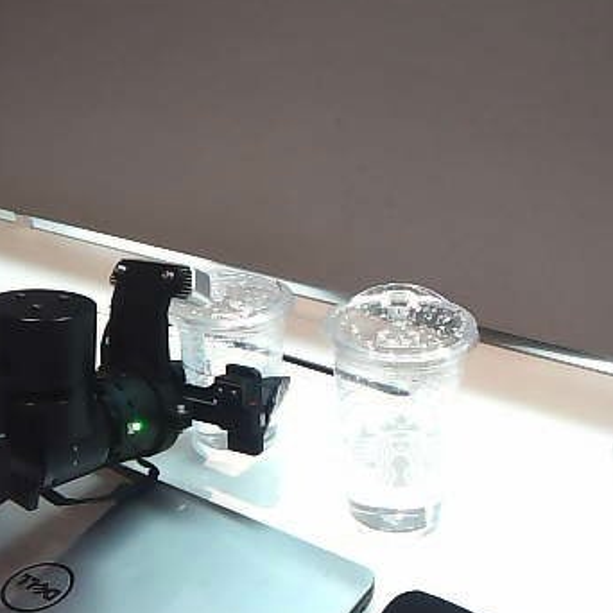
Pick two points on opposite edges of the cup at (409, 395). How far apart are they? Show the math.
Physical size ≈ 16.5 cm
Opposite edges: (396, 283), (425, 530)
Apparent size = √((425 - 396)² + (530 - 283)²) = 249 px
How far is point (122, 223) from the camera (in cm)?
104.1
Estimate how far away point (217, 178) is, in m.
0.918
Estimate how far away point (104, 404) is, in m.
0.505
